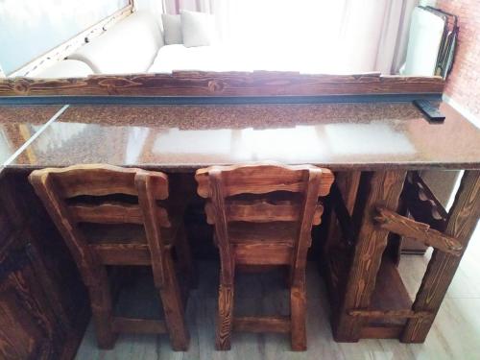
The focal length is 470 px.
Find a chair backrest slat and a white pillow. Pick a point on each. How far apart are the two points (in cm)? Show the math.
Chair backrest slat: at (91, 205), depth ≈ 179.2 cm
White pillow: at (198, 28), depth ≈ 473.2 cm
Difference in the image plane ≈ 163.5 cm
Depth difference = 473.2 - 179.2 = 294.0 cm
Total distance = √(difference in the image plane² + depth difference²) = √(163.5² + 294.0²) = 336.4 cm
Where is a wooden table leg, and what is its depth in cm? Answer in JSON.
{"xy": [366, 248], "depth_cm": 201.3}
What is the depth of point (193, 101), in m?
2.19
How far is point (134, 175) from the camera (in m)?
1.65
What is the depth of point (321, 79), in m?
2.10
